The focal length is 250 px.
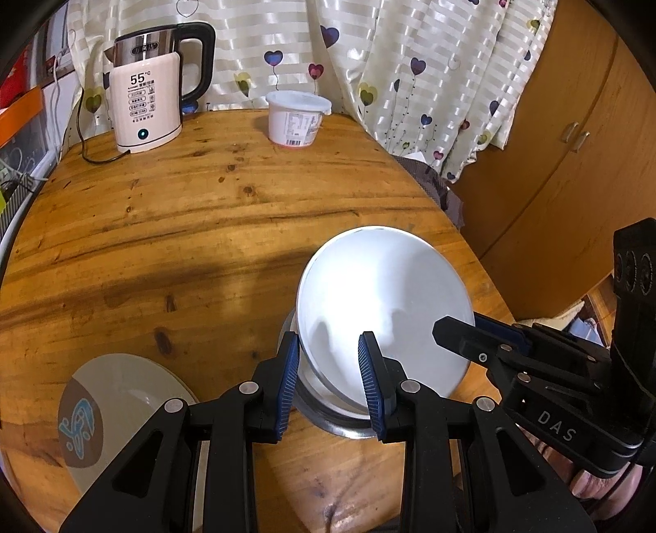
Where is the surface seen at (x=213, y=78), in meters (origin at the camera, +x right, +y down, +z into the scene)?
(-0.253, -0.443, 0.395)

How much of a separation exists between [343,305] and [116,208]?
12.90 inches

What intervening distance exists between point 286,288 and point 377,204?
0.678ft

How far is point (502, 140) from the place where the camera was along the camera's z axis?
68.8 centimetres

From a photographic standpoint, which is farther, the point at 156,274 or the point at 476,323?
the point at 156,274

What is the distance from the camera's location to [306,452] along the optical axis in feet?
0.545

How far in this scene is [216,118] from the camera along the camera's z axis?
44.1 cm

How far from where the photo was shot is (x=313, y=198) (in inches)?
13.41

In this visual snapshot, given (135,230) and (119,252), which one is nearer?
(119,252)

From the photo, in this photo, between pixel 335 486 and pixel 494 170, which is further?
pixel 494 170

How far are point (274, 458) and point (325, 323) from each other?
0.122 metres

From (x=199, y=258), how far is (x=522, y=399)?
0.282m

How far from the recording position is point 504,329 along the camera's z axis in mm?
129

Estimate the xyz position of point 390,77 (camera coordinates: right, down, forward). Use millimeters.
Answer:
(175, -539, 516)

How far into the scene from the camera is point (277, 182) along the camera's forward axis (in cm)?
34.3

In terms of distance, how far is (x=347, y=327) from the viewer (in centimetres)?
16.3

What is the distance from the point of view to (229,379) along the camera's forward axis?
0.186 m
